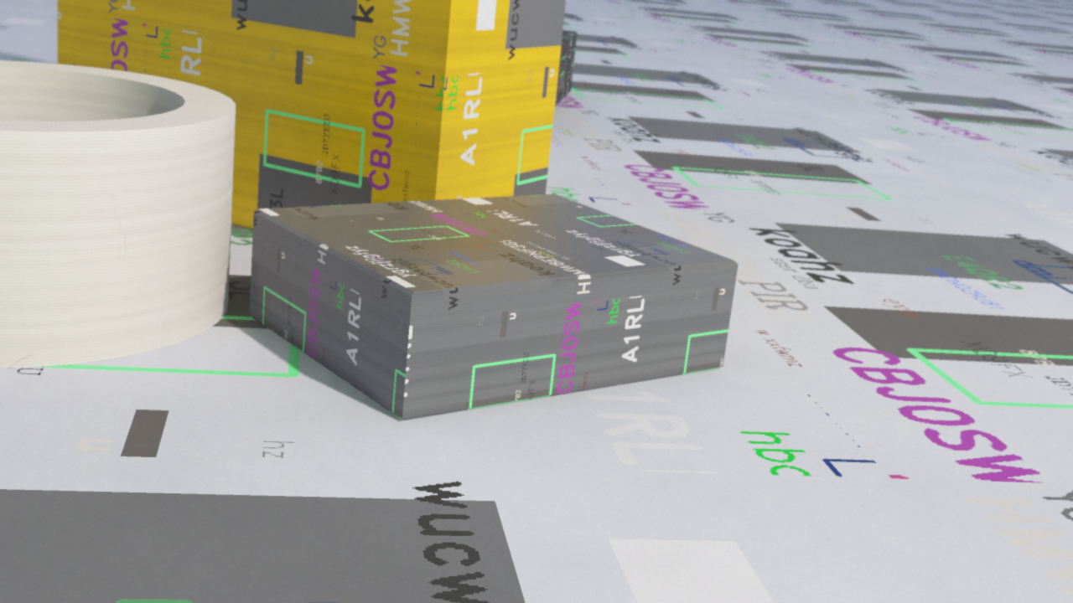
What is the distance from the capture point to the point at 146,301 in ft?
0.922

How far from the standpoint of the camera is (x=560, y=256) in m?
0.292

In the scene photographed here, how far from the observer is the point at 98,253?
27.0cm

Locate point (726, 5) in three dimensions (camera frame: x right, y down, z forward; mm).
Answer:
(266, -415, 1871)

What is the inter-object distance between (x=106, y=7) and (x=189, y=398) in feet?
0.621

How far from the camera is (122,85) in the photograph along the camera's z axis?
332 mm

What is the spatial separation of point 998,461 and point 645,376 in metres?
0.076

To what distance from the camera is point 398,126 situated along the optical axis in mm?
360

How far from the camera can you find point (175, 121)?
28.2 cm

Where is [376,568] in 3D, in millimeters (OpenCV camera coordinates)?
(-24, 41, 203)

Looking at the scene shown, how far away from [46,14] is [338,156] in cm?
60.3

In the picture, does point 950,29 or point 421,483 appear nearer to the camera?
point 421,483

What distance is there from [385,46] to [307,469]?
6.15 inches

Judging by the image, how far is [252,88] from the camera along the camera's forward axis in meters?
0.382

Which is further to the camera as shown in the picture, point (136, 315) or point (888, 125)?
point (888, 125)

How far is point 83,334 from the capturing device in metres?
0.273

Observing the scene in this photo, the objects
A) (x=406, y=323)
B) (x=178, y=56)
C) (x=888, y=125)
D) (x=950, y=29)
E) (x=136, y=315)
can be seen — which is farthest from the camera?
(x=950, y=29)
